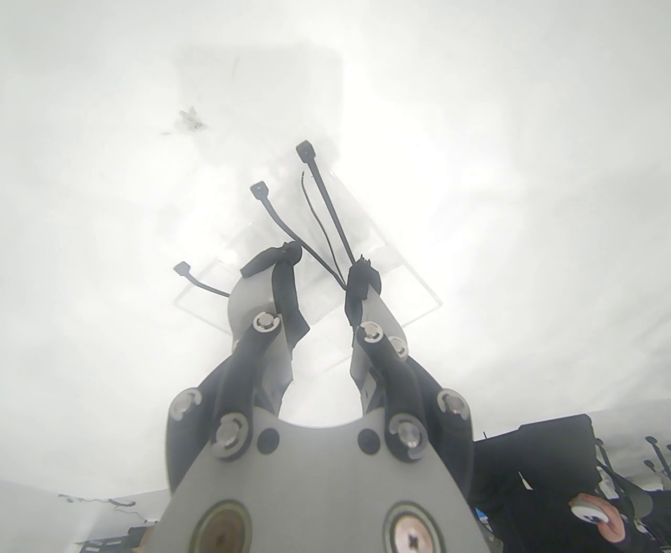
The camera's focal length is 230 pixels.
I'd like to know the distance between the point @ (190, 122) and the spot at (290, 18).
It comes to 0.059 m.
Can you tell how far the spot at (346, 180) is from the camera?
Maybe 0.124 m.
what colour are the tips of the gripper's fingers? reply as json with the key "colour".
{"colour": "black"}
Say the depth of the point @ (190, 122).
Close to 0.107 m.
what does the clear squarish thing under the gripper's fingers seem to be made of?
it looks like clear plastic.
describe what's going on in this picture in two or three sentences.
a two-fingered robot gripper reaches over a bright, washed-out white surface, with some thin dark ties or cables by its fingertips. a clear, squarish outline is faintly visible beneath them. in the bottom right corner there's some dark stuff and part of what looks like a hand.
